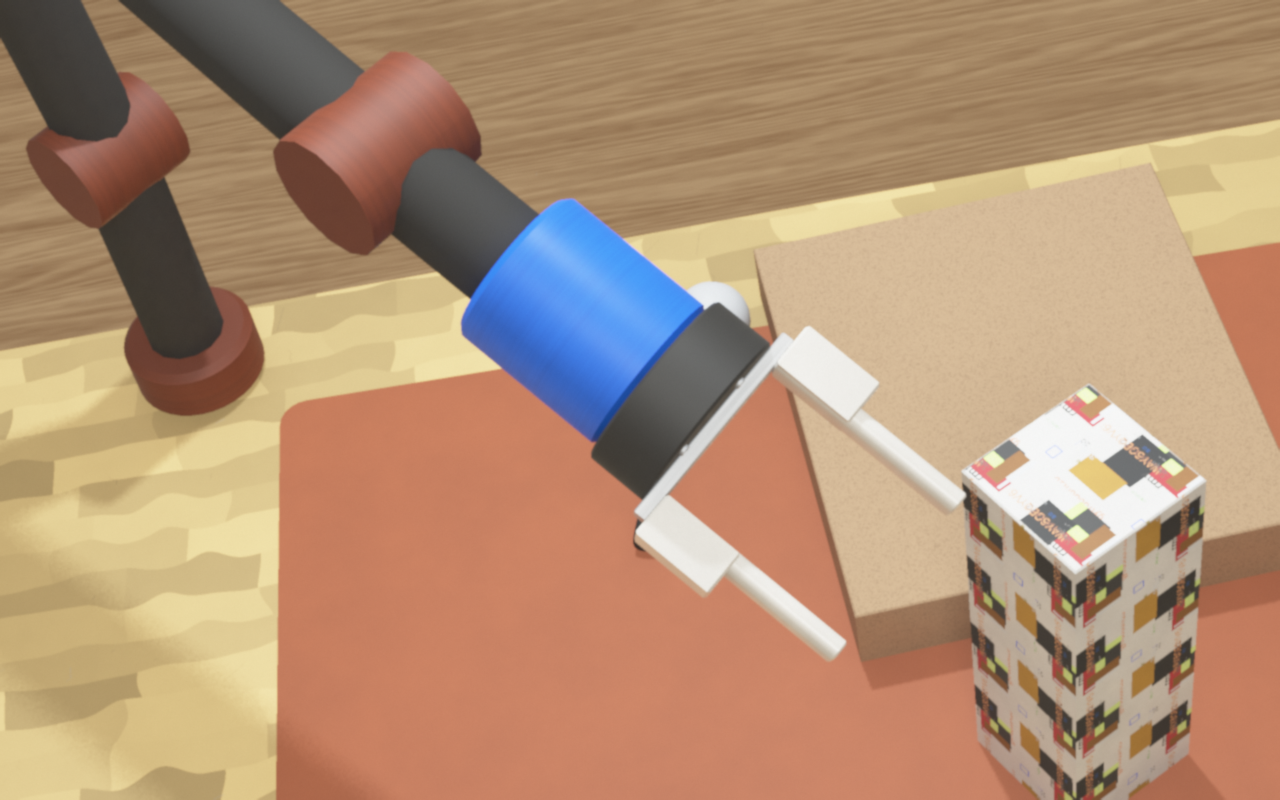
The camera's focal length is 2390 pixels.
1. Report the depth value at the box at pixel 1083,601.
95.8 cm
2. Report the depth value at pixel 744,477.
126.1 cm
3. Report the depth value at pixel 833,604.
120.1 cm
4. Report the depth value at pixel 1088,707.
102.1 cm
